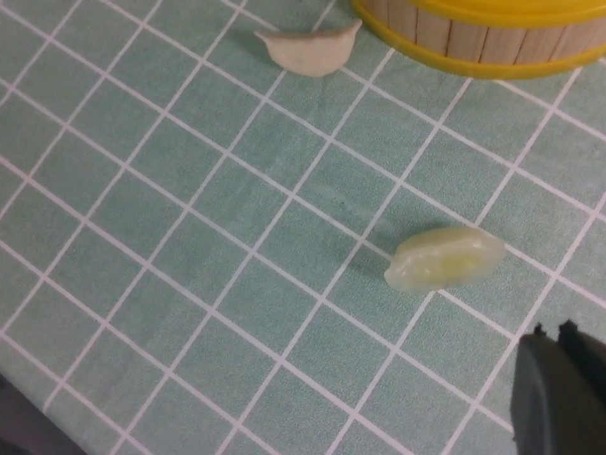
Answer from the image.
- real distance the spot at pixel 186,330 to the spot at pixel 168,120 (centimetres): 12.7
- the spot at pixel 168,120 depth estimate (centimetres): 35.4
- the spot at pixel 253,329 distance to camera (centimetres): 31.8
- the spot at pixel 186,330 z distance from camera (centimetres): 32.4
- the spot at pixel 238,361 distance to camera (centimetres): 31.6
- the spot at pixel 286,369 depth value (centimetres): 31.0
